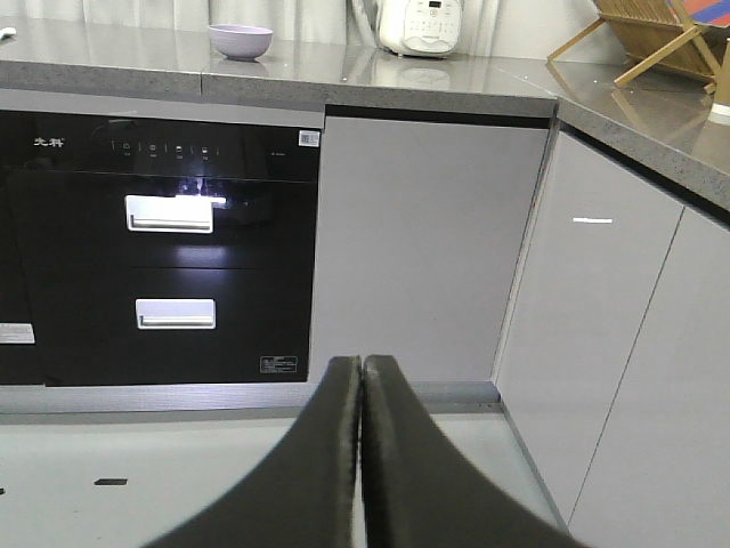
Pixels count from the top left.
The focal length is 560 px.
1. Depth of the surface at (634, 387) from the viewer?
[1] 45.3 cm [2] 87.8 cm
2
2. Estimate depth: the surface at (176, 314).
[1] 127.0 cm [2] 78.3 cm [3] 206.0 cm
1
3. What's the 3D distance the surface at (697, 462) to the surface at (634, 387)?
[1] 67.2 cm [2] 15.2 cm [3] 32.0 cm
2
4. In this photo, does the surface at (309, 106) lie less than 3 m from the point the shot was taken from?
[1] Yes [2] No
1
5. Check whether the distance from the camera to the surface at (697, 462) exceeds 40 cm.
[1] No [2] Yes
2
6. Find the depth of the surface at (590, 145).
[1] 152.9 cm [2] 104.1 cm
2
